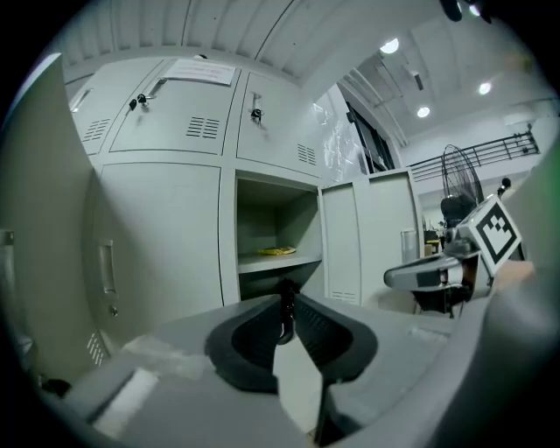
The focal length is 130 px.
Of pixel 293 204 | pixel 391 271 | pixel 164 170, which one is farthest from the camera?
pixel 293 204

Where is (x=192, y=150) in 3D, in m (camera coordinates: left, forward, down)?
(0.182, 0.217, -0.151)

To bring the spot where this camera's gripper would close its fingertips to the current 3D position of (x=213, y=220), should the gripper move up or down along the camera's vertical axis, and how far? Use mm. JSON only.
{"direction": "up", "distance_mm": 63}

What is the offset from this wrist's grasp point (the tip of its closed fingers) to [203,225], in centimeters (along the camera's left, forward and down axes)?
(15.2, 10.9, -5.3)

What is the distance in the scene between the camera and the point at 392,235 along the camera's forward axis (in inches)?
10.43

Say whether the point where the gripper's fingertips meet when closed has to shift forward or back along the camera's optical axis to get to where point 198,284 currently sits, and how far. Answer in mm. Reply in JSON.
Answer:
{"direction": "forward", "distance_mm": 90}

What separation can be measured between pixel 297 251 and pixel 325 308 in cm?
47.8

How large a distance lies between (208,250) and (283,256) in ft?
0.85

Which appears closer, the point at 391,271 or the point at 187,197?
the point at 391,271

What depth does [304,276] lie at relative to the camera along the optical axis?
49.9 cm

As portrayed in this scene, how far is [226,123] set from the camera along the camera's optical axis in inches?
10.09

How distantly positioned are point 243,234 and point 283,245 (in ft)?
0.68

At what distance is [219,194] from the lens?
0.24 meters

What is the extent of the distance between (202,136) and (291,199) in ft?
1.33

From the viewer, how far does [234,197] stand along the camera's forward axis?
0.25 meters

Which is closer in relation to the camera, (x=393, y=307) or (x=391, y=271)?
(x=391, y=271)

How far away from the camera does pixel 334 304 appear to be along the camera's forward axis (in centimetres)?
7.9

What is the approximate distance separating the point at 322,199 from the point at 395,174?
0.688 ft

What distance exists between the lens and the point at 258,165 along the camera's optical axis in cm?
28.8

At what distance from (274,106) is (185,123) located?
27.5 cm

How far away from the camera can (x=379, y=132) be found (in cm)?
334.9

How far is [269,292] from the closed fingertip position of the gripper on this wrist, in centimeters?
64.6

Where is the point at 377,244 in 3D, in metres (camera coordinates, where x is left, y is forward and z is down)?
(-0.235, 0.284, 0.048)

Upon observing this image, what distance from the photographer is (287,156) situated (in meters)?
0.34

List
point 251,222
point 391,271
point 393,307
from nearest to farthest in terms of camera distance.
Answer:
point 391,271 < point 393,307 < point 251,222

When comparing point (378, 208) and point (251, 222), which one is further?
point (251, 222)

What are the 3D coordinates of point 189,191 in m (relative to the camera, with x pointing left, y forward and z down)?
(0.172, 0.211, -0.063)
